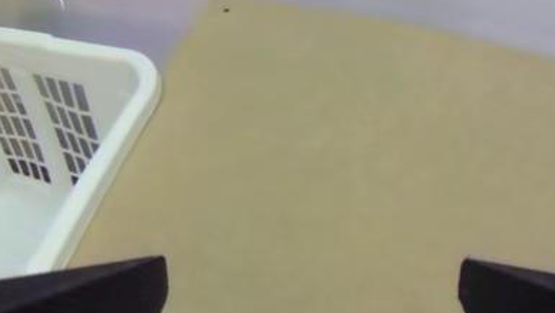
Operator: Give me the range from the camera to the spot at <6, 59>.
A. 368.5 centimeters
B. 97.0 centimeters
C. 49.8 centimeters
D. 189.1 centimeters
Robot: C
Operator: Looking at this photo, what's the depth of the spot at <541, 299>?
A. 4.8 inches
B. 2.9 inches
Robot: B
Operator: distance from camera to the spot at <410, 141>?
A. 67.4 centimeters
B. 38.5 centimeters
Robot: B
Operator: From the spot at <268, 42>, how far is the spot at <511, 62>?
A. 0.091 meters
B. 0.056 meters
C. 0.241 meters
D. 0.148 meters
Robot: C
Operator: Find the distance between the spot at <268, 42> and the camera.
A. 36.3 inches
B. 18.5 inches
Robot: B
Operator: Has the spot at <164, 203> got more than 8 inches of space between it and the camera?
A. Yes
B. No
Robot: A
